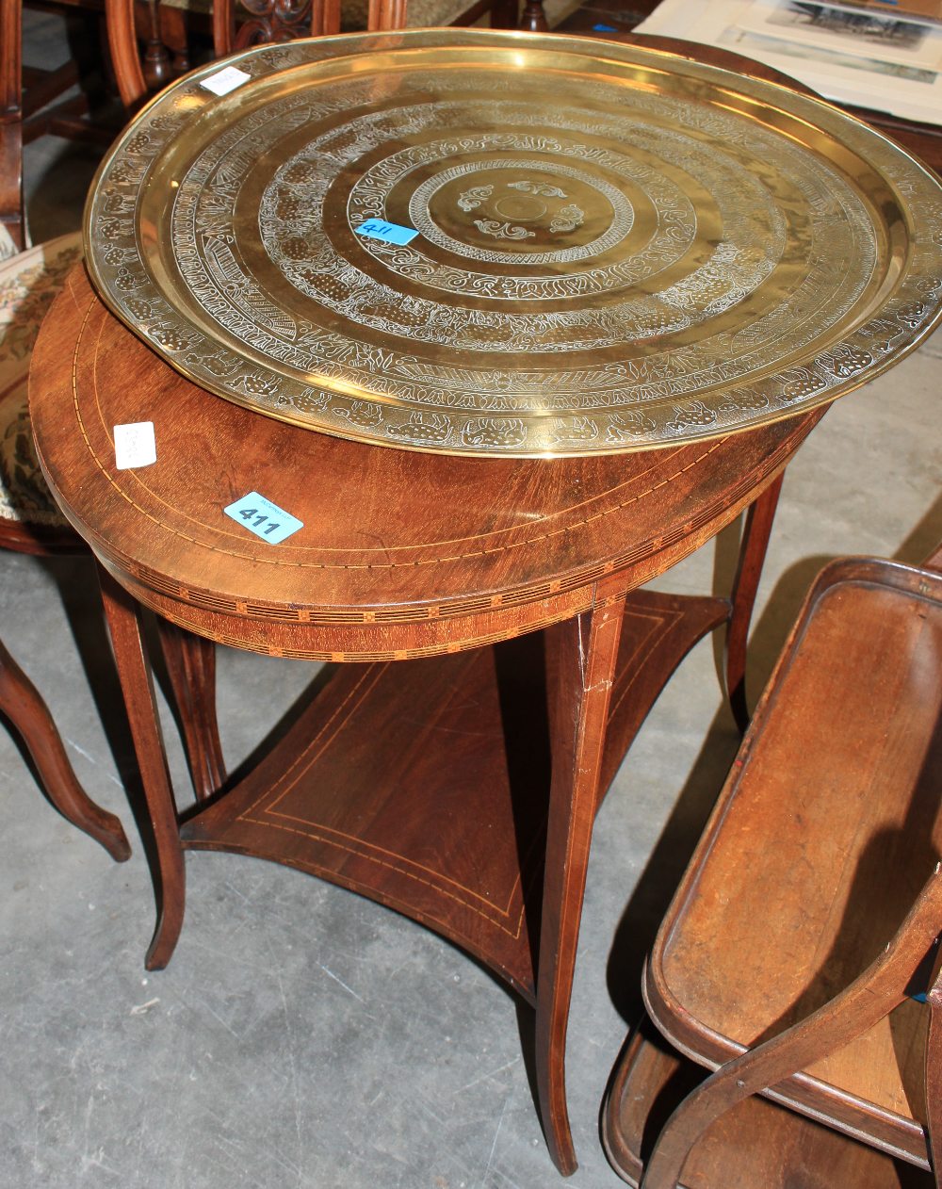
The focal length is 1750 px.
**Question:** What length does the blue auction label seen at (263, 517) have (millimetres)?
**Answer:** 44 mm

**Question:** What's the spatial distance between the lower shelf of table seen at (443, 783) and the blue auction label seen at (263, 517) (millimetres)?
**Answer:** 549 mm

